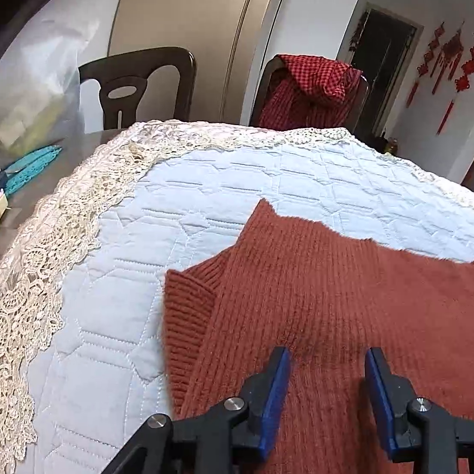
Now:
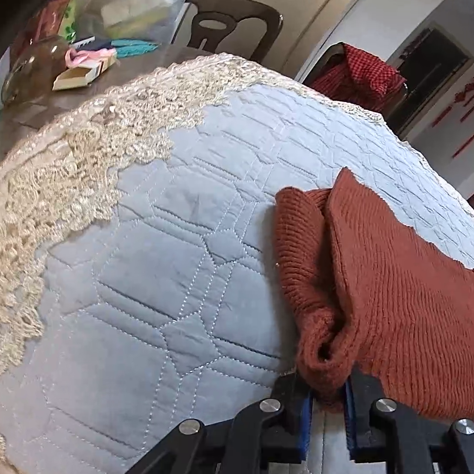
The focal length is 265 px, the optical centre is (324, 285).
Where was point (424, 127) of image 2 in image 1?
[399, 111]
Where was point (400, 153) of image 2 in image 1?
[385, 174]
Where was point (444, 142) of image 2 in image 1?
[426, 120]
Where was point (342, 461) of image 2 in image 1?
out of view
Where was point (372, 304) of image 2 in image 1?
out of view
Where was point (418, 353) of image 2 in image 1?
out of view
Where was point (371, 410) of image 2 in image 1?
on the gripper
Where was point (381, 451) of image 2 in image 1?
on the gripper
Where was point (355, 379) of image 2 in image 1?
on the gripper
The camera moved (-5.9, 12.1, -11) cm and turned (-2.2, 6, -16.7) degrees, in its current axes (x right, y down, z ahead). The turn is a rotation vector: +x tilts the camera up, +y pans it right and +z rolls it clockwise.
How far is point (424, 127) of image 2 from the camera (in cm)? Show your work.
Same point in image 1: (399, 111)
Lens distortion: too large to triangulate
Depth ≈ 282.2 cm
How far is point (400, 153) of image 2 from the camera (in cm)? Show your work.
Same point in image 1: (385, 174)
Lens distortion: too large to triangulate
Depth ≈ 49.5 cm
